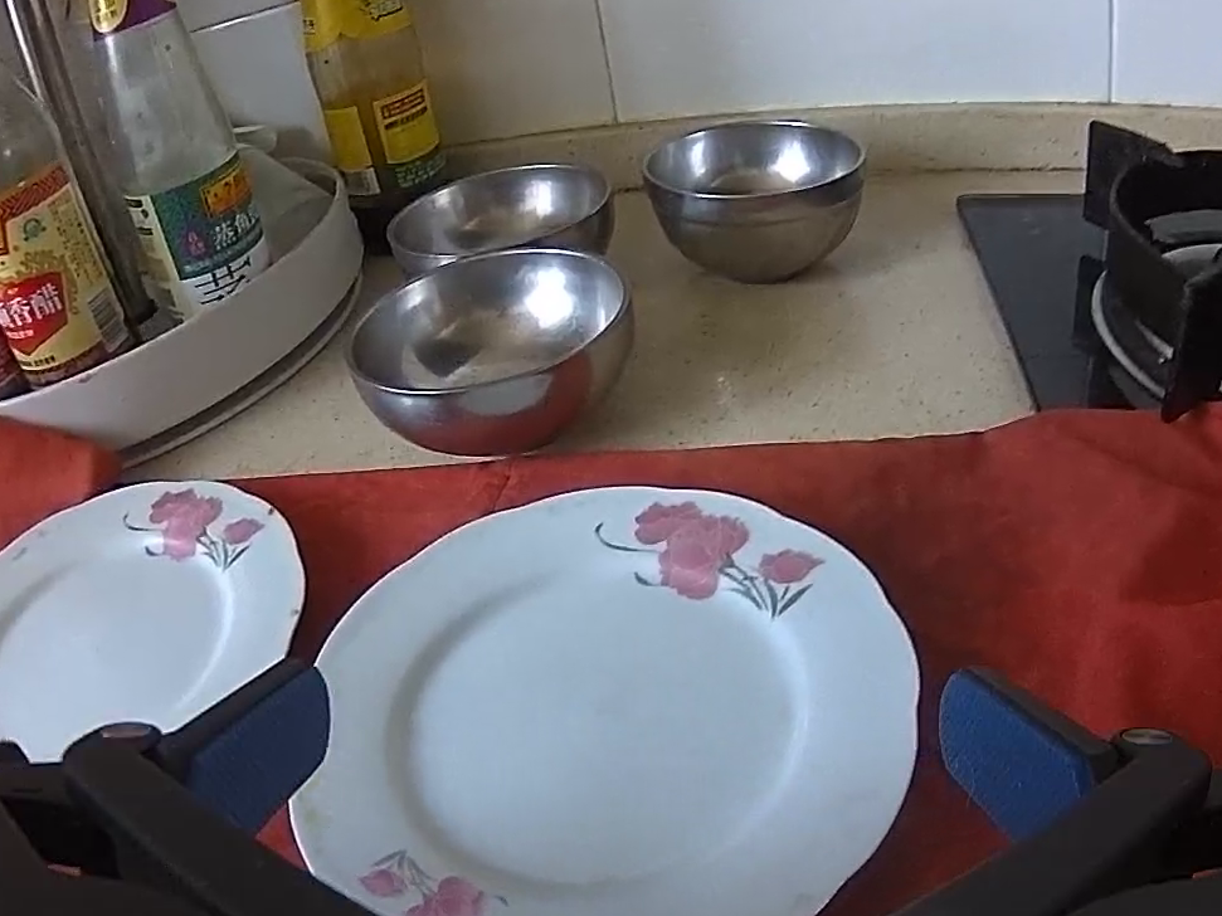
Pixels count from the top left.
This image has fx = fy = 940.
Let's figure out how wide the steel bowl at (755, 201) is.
0.100m
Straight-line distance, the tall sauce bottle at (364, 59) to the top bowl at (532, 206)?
0.140m
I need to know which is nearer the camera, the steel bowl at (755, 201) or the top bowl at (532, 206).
the steel bowl
